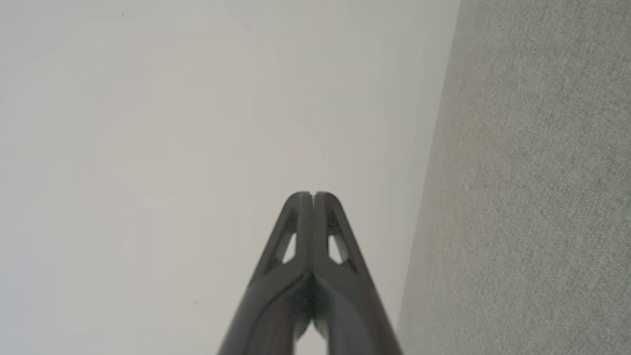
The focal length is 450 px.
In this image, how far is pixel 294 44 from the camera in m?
0.582

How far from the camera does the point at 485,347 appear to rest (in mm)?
292

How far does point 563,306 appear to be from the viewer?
0.210 meters

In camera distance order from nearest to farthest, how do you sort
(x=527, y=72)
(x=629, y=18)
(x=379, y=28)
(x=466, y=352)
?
1. (x=629, y=18)
2. (x=527, y=72)
3. (x=466, y=352)
4. (x=379, y=28)

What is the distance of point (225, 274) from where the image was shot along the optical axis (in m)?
0.757

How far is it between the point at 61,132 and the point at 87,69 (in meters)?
0.106

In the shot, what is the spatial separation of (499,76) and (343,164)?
428 millimetres

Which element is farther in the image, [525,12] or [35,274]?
[35,274]

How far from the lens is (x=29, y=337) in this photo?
826 millimetres

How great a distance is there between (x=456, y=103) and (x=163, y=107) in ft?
1.378

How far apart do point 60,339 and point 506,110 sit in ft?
2.896

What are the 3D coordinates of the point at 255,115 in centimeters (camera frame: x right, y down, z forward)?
(-8.5, -8.8, 62.8)

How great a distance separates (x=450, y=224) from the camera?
1.142ft

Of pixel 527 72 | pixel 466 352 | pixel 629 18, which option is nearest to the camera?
pixel 629 18

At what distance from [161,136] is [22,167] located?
213 mm

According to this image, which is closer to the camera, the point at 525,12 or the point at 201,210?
the point at 525,12

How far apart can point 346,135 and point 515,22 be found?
0.425 m

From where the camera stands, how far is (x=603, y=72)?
176mm

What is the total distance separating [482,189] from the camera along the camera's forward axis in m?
0.288

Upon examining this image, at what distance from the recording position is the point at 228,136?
2.105 feet

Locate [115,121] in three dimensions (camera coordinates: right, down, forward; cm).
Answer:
(-28.2, -7.8, 61.5)

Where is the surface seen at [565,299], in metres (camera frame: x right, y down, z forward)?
(0.112, 0.055, 0.208)

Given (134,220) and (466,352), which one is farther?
(134,220)
